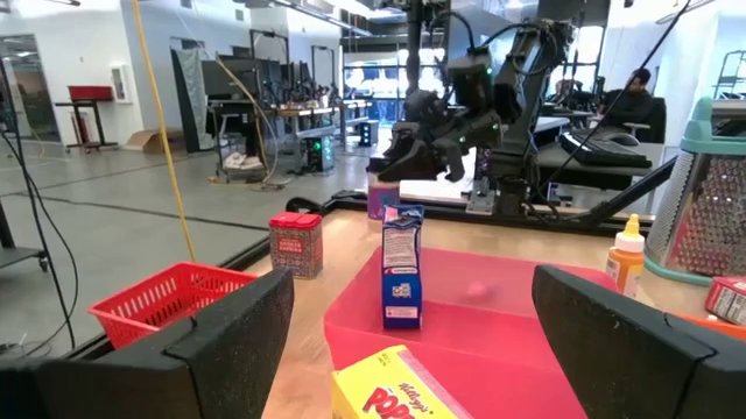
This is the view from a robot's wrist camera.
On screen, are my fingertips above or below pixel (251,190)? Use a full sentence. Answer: In the photo, the fingertips are below pixel (251,190).
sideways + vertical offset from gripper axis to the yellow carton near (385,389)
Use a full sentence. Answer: The in-plane displacement from the gripper axis to the yellow carton near (385,389) amounts to 0.006 metres to the left and 0.071 metres down.
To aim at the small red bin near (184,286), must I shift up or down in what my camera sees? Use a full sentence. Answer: For the jaws to point directly at the small red bin near (184,286), the camera frame direction is down.
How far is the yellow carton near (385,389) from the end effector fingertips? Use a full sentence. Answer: The distance from the fingertips to the yellow carton is 0.077 metres.
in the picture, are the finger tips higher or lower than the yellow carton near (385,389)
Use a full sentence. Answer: The finger tips are higher in the picture.
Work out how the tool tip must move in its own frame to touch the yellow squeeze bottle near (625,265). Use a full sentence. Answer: Measured from the fingertips in the end effector's frame, the yellow squeeze bottle near (625,265) lies 0.266 metres to the right, 0.142 metres down and 0.275 metres forward.
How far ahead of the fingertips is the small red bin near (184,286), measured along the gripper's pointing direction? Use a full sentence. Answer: The approach-axis offset between the TCP and the small red bin near (184,286) is 0.272 metres.
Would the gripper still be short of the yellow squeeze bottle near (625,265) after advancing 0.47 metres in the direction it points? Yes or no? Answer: no
